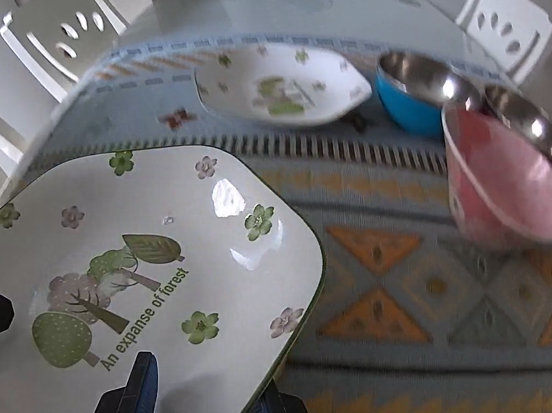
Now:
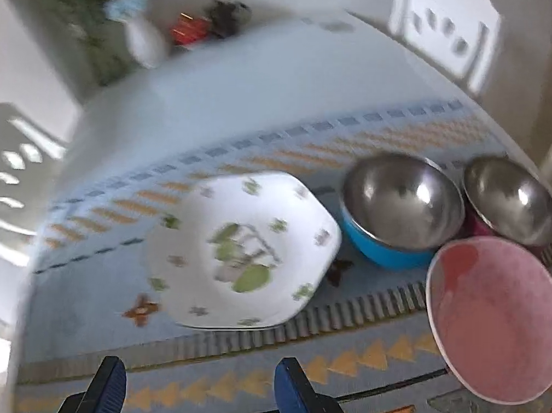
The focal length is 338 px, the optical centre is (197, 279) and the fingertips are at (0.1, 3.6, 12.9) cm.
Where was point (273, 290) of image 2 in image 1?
[303, 117]
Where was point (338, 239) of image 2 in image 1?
[369, 93]
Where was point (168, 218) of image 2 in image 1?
[223, 58]
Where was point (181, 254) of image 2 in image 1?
[227, 85]
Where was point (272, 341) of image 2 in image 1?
[295, 151]
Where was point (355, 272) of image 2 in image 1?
[379, 130]
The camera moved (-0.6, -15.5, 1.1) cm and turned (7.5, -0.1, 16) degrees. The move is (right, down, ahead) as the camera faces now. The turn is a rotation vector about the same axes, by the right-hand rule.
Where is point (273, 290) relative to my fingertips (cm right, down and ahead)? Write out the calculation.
Match in image 1: (303, 117)
Lens distortion: too large to triangulate
Estimated depth ≈ 30.7 cm
Right of the camera ≈ 7.1 cm
Down from the camera ≈ 1.1 cm
Offset = (right, down, depth) - fingertips = (7.1, 1.1, 30.7) - (0.1, 3.6, 12.9) = (7.0, -2.5, 17.8) cm
If I closed now, would that point be between the fingertips? no
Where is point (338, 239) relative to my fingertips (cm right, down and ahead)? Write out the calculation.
Match in image 1: (369, 93)
Lens distortion: too large to triangulate
Estimated depth ≈ 28.0 cm
Right of the camera ≈ 12.6 cm
Down from the camera ≈ -3.6 cm
Offset = (right, down, depth) - fingertips = (12.6, -3.6, 28.0) - (0.1, 3.6, 12.9) = (12.5, -7.2, 15.1) cm
If I closed now, would that point be between the fingertips? no
